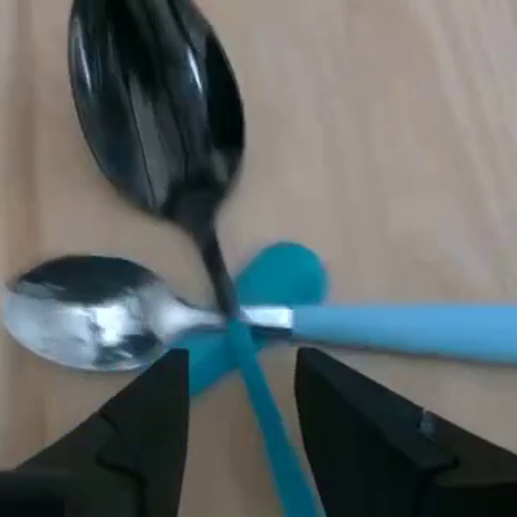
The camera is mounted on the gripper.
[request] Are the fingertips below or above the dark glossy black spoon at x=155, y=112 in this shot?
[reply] Below
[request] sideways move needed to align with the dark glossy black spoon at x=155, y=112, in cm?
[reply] 1.9 cm to the left
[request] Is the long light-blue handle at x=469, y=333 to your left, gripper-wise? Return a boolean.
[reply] False
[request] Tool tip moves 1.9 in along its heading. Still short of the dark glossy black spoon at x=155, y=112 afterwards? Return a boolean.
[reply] False
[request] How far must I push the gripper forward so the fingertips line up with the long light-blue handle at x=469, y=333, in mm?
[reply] 9 mm
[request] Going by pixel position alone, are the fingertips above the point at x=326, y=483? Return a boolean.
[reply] True
